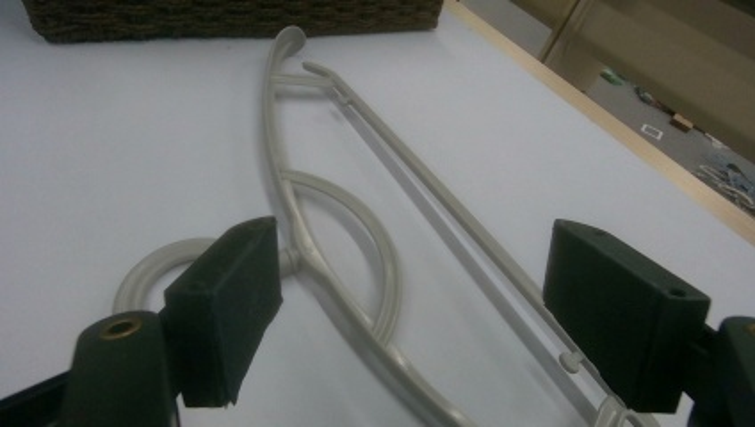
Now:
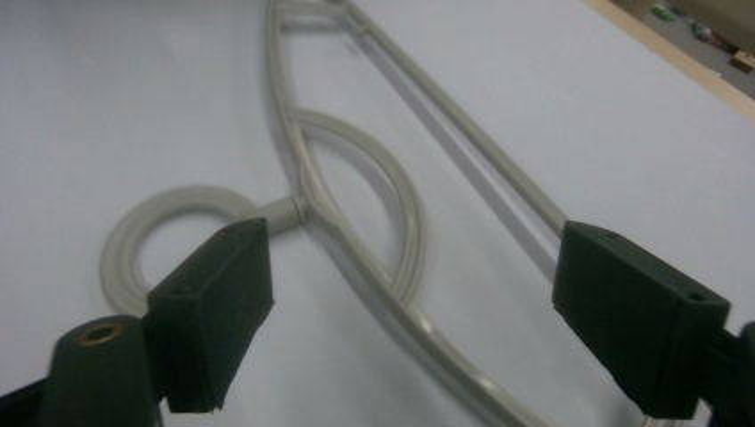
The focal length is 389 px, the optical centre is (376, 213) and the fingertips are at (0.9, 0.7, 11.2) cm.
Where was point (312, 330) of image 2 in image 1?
[302, 368]
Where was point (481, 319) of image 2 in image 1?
[450, 358]
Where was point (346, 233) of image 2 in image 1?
[332, 281]
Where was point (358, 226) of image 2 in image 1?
[343, 275]
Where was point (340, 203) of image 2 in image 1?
[327, 254]
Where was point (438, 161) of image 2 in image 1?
[413, 218]
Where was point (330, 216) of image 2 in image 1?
[318, 266]
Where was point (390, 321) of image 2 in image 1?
[372, 360]
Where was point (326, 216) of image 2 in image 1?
[315, 265]
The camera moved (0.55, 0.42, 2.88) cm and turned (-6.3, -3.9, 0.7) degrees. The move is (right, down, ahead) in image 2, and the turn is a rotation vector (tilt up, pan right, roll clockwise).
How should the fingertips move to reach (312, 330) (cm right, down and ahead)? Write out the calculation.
In image 1: (302, 368)
Lens distortion: small
Without the rotation = (302, 368) rotated by (6.3, 3.9, -0.7) degrees = (333, 320)
Parallax in x = 333 − 312 = 21 px
Pixels from centre = 333 − 376 = -43 px
Depth = (focal length × move right − pixels from centre × move ahead) / parallax = (389 × 0.55 − (-43) × 2.88) / 21 = (213.95 − (-123.84)) / 21 = 337.79 / 21 = 16.1 cm
Right of the camera = (x − centre x) × depth / focal length = (312 − 376) × 16.1 / 389 = -2.6 cm
Down from the camera = (y − centre y) × depth / focal length = (330 − 213) × 16.1 / 389 = 4.8 cm
From the fingertips = (right, down, depth) − fingertips = (-2.6, 4.8, 16.1) − (0.9, 0.7, 11.2) = (-3.5, 4.1, 4.9) cm
Would the fingertips close on that exact spot? no
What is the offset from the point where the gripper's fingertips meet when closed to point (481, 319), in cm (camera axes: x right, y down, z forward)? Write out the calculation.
In image 1: (450, 358)
Lens distortion: small
Without the rotation = (450, 358) rotated by (6.3, 3.9, -0.7) degrees = (476, 312)
Parallax in y = 312 − 319 = -7 px, too small to triangulate
Depth by eye ≈ 16.9 cm
Right of the camera = (x − centre x) × depth / focal length = (481 − 376) × 16.9 / 389 = 4.6 cm
Down from the camera = (y − centre y) × depth / focal length = (319 − 213) × 16.9 / 389 = 4.6 cm
From the fingertips = (right, down, depth) − fingertips = (4.6, 4.6, 16.9) − (0.9, 0.7, 11.2) = (3.7, 3.9, 5.7) cm
Would the fingertips close on that exact spot? no
